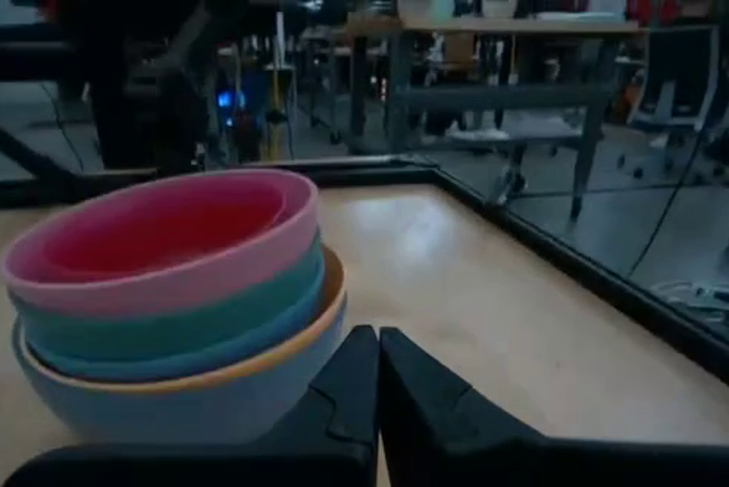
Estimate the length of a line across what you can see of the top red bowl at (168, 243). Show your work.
Real span ≈ 13.6 cm
Opposite edges: (7, 282), (317, 213)
Span in pixels = √((317 - 7)² + (282 - 213)²) = 318 px
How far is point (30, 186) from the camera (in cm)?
63.9
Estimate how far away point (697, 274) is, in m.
2.123
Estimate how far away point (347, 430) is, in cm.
6.2
